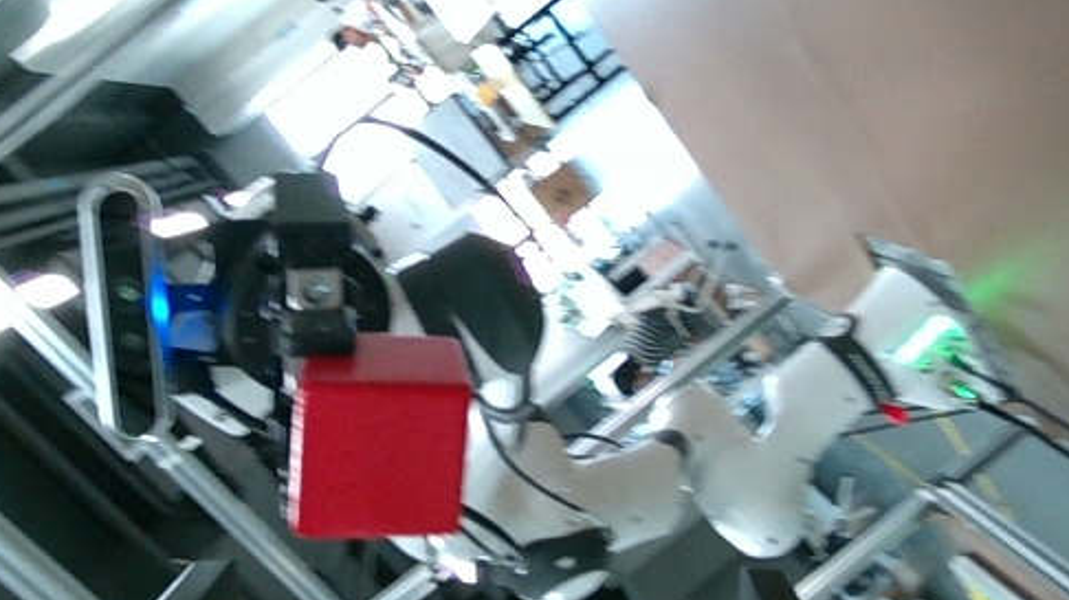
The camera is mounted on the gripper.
width of the red block located at (377, 412) in cm?
4.7 centimeters.
The red block located at (377, 412) is how far from the camera in cm?
23.2 centimeters.
